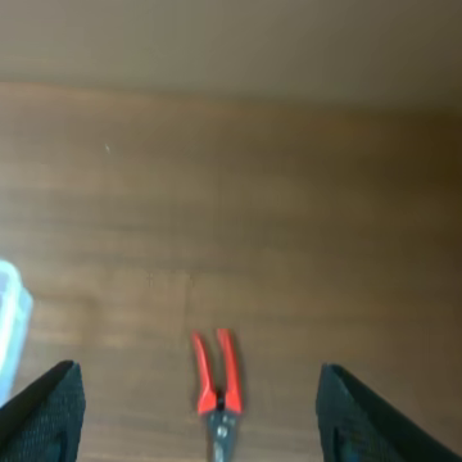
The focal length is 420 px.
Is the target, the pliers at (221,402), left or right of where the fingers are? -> right
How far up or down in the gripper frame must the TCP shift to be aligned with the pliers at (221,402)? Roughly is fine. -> 31 centimetres down
